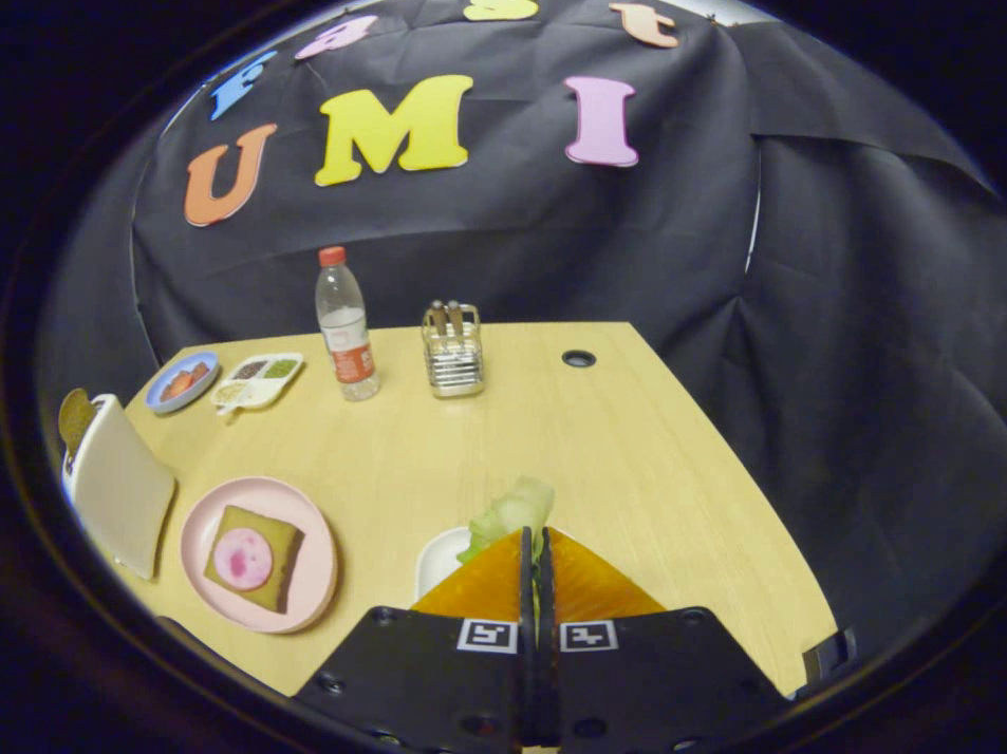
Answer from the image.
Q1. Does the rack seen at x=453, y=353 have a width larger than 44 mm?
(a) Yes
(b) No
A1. a

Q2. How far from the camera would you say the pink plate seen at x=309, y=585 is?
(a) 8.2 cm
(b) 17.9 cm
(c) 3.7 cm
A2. b

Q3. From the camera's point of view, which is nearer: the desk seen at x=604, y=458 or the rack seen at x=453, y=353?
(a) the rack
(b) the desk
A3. b

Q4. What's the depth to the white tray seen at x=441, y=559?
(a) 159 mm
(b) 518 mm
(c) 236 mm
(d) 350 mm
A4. c

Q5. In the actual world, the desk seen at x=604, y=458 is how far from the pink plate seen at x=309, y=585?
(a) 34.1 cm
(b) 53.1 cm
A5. a

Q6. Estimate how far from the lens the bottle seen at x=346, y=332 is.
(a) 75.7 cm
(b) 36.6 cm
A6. b

